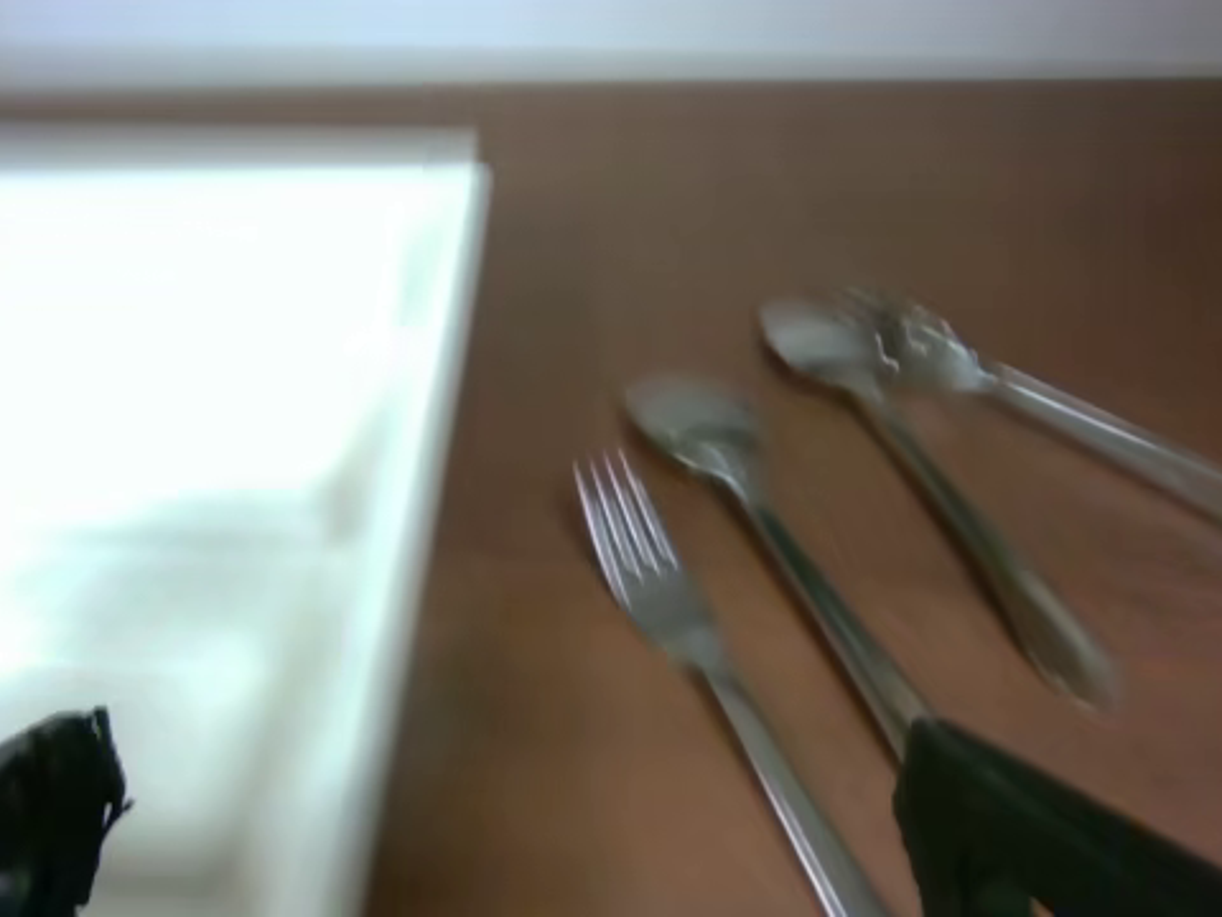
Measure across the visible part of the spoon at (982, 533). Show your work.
Actual span: about 19.8 cm
Opposite edges: (794, 304), (1114, 693)
Apparent span = sqrt((1114 - 794)^2 + (693 - 304)^2) = 504 px
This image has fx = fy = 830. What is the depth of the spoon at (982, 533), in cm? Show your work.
Depth = focal length * actual span / apparent span = 830 * 19.8 / 504 = 32.6 cm
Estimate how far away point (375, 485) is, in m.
0.249
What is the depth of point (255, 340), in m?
0.380
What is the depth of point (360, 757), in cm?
18.9
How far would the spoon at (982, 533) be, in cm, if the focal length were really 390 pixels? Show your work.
Depth = focal length * actual span / apparent span = 390 * 19.8 / 504 = 15.3 cm
